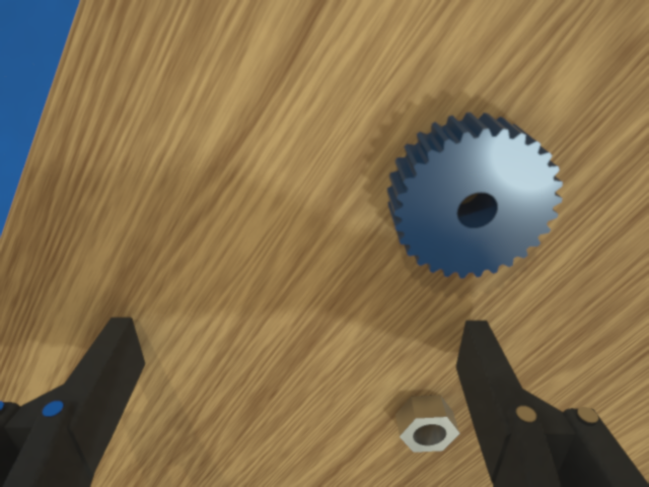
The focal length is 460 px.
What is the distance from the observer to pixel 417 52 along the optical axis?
11.1 centimetres

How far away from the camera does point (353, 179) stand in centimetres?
12.8

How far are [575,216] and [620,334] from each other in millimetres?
54

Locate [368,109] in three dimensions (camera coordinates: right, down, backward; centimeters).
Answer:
(1.1, -3.4, -11.8)

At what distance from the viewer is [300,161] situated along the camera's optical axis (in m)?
0.125

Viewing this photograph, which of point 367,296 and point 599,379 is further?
point 599,379

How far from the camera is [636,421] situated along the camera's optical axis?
184mm

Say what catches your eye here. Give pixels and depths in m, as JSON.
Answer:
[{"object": "gear", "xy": [461, 174], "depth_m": 0.112}, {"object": "nut", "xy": [425, 414], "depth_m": 0.166}]

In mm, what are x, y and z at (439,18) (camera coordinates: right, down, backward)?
(27, -52, -108)

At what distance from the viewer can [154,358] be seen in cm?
16.1

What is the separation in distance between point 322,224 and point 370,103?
0.121 ft

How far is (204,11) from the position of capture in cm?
10.6

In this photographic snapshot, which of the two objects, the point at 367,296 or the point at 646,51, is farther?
the point at 367,296

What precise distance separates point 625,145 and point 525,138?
34mm

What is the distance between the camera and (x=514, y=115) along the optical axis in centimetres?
12.0

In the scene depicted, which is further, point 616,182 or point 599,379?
point 599,379

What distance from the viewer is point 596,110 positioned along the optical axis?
0.391 feet
